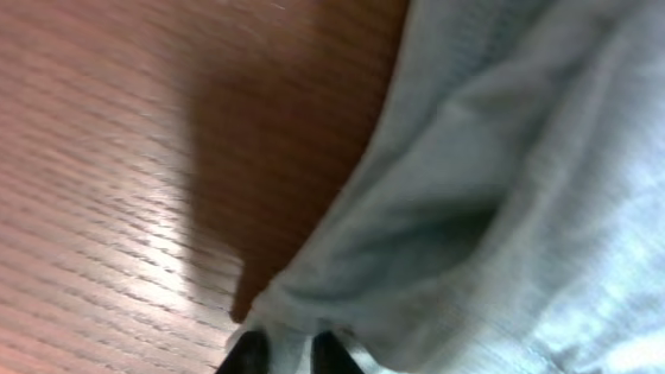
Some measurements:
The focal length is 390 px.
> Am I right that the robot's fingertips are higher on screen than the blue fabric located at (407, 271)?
no
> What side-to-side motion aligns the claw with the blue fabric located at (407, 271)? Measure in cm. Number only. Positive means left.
-3.2
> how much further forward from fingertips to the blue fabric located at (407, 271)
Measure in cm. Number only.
1.3
